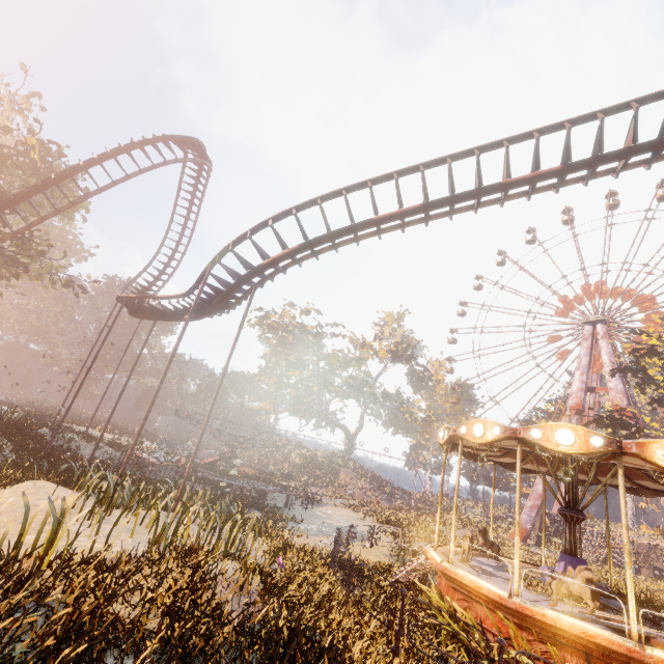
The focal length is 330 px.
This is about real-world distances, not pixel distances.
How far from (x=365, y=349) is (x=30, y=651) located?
5932 centimetres

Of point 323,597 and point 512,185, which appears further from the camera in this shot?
point 512,185

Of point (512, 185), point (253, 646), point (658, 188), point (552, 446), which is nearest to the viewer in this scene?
point (253, 646)

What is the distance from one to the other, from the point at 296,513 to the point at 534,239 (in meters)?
56.8

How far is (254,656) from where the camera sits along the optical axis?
4.29m

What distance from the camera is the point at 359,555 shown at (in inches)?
498

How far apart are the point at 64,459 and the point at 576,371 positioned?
50.0 meters

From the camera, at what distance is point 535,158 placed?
10836 millimetres

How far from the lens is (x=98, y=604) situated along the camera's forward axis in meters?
4.16

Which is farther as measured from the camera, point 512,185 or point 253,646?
point 512,185

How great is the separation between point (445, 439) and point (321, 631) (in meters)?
6.55

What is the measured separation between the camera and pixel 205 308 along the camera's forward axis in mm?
17172

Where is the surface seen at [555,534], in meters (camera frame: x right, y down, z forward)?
(24.54, 22.26, 36.44)

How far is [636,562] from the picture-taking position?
102ft

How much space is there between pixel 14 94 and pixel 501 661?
40035 millimetres

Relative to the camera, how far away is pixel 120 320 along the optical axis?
7056 cm

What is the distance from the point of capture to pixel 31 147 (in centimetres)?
2266

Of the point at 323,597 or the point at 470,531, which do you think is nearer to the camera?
the point at 323,597

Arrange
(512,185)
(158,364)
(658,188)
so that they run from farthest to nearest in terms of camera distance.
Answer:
(158,364)
(658,188)
(512,185)

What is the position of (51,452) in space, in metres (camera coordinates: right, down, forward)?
(-15.23, 6.56, 18.02)

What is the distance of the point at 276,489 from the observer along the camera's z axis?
21375 mm

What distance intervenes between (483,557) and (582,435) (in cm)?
751

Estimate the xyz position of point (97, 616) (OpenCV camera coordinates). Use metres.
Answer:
(-2.85, 3.46, 4.03)
